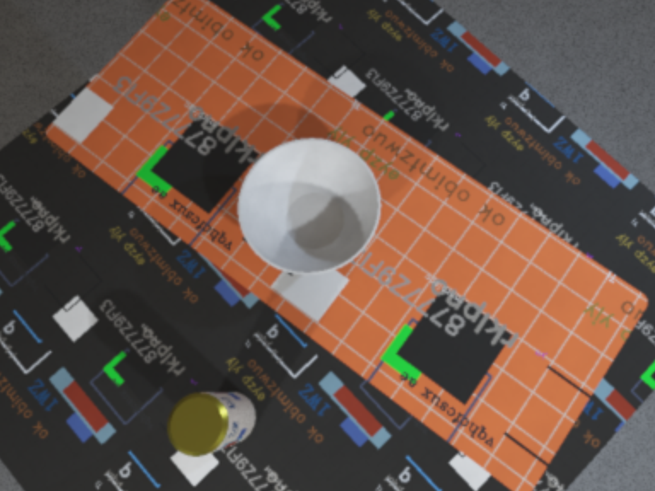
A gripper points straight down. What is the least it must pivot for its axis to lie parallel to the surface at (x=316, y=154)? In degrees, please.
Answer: 30
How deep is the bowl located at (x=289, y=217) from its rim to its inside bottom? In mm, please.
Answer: 61
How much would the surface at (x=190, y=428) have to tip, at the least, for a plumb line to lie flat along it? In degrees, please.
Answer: 90
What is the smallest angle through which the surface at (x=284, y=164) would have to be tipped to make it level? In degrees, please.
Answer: 59
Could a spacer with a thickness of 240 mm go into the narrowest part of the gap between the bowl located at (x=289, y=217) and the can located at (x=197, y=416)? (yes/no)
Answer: No
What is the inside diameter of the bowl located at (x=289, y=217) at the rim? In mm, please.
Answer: 146
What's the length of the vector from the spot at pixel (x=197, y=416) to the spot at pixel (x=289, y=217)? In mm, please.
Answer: 258
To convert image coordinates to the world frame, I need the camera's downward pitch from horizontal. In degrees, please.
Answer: 76
